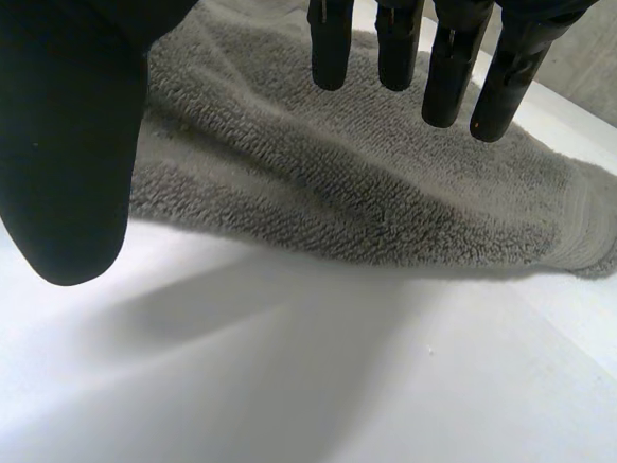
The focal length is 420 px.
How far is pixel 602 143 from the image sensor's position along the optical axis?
0.52 m

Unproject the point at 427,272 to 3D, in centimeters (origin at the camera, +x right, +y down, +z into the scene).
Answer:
(5.6, 1.9, 19.3)

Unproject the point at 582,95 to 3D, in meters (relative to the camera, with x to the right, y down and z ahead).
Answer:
(0.413, -0.205, 0.619)

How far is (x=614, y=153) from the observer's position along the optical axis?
0.51 metres

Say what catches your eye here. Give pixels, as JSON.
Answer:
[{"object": "towel", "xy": [350, 195]}]

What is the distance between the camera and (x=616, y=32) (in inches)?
22.54

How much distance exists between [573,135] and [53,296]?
0.57m

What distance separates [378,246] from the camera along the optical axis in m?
0.20

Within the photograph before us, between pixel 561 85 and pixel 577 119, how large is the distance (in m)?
0.10

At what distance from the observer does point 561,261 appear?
22.9cm

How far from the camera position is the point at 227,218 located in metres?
0.18

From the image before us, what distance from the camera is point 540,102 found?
0.57m

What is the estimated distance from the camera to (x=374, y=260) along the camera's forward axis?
0.637 ft
